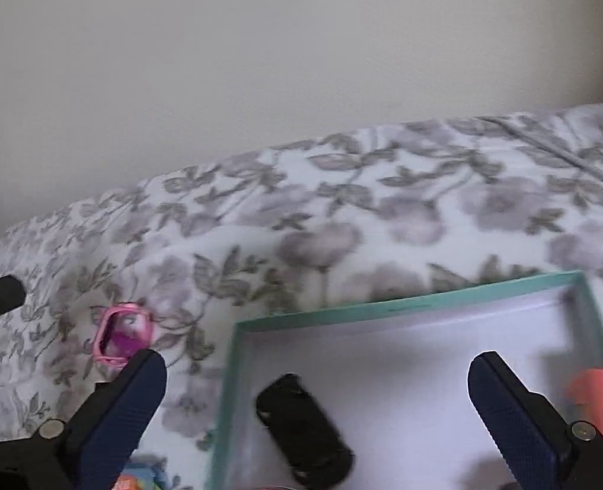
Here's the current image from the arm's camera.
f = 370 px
- depth at the spot at (185, 342): 292 mm
- depth at the spot at (358, 163): 350 mm
- depth at the spot at (408, 55): 324 mm
- depth at the spot at (373, 180): 329 mm
- depth at the spot at (299, 163): 384 mm
